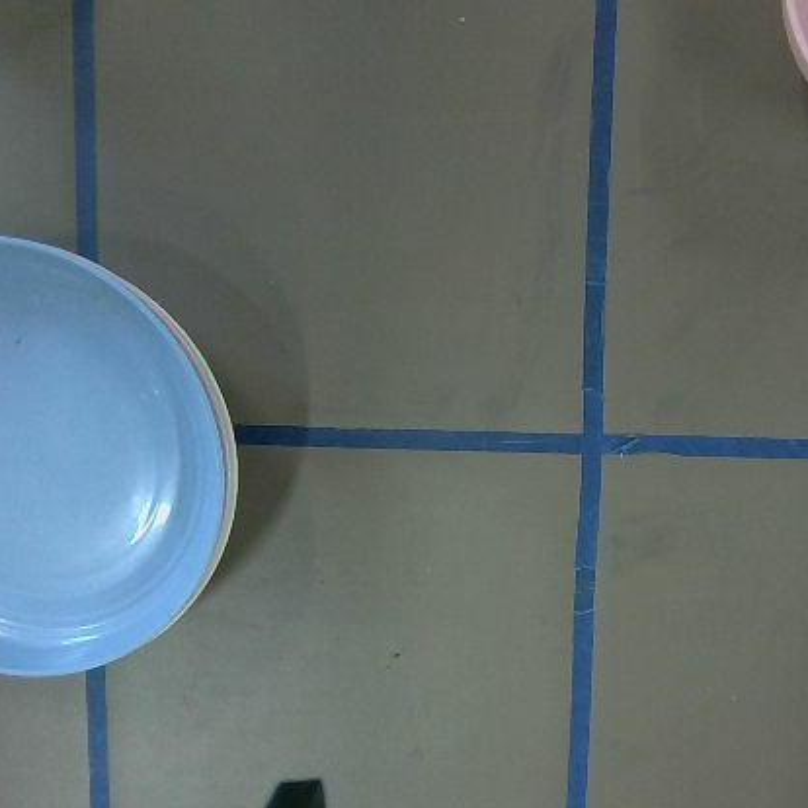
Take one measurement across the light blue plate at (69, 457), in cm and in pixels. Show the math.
Physical span ≈ 19.6 cm
Opposite edges: (69, 254), (69, 672)
Span in the image = 672 - 254 = 418 px
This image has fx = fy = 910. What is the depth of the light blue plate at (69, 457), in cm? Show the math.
Distance = focal length · physical span / span in the image = 910 · 19.6 / 418 = 42.7 cm
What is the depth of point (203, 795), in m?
0.468
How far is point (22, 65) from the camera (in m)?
0.426
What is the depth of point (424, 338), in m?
0.439
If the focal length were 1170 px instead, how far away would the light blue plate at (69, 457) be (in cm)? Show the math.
Distance = focal length · physical span / span in the image = 1170 · 19.6 / 418 = 54.9 cm
